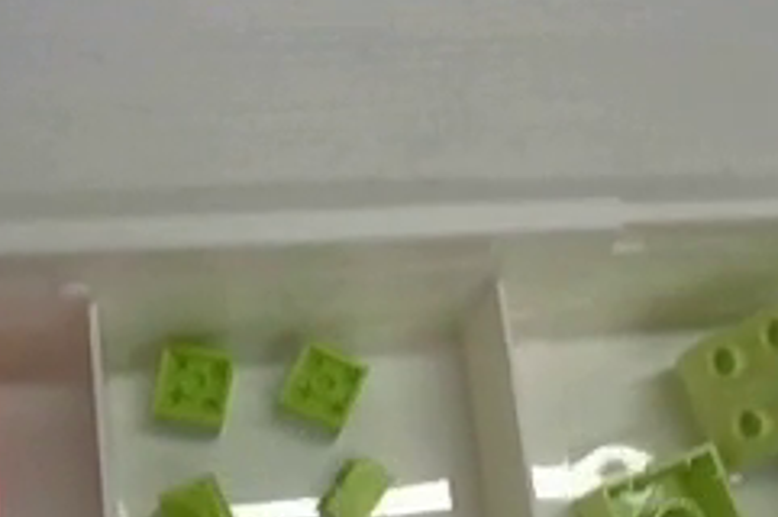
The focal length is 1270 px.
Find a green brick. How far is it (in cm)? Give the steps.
Position in the image: (195, 376)
Edge pixels: (186, 423), (202, 344)
Apparent span = √((202 - 186)² + (423 - 344)²) = 81 px
Real span ≈ 1.8 cm
Depth = focal length · real span / apparent span = 1270 · 1.8 / 81 = 28.2 cm
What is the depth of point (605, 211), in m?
0.27
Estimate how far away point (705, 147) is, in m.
0.35
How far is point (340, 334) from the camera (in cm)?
29.7
